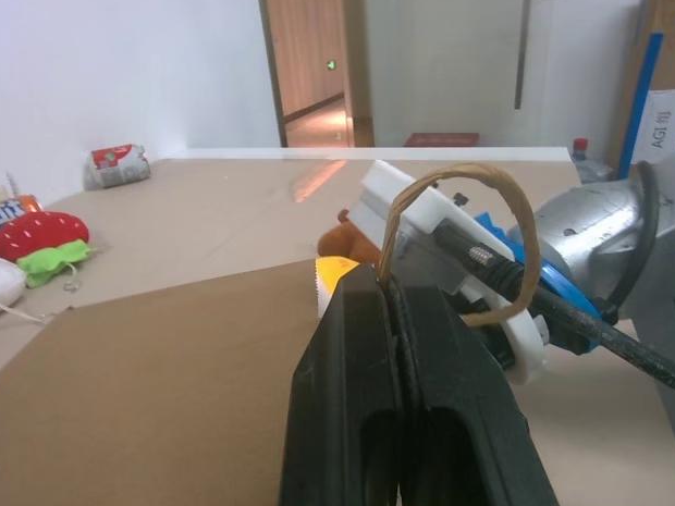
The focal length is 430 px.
1. What's the range from the camera to pixel (39,269)?
[A] 10 cm
[B] 5 cm
[C] 21 cm
[D] 43 cm
D
2. What's the depth to pixel (506,334)?
[A] 15 cm
[B] 30 cm
[C] 60 cm
A
3. depth from camera for pixel (609,271)
[A] 9 cm
[B] 18 cm
[C] 2 cm
[D] 5 cm
B
4. Do you think pixel (336,180) or pixel (539,331) is closer to the camera?
[A] pixel (336,180)
[B] pixel (539,331)
B
5. distance camera pixel (129,160)
[A] 152 cm
[B] 220 cm
[C] 73 cm
[D] 105 cm
C
6. Less than 40 cm between the lens and pixel (601,234)?
[A] Yes
[B] No
A
7. Determine the distance from pixel (39,269) to pixel (539,331).
[A] 46 cm
[B] 100 cm
A
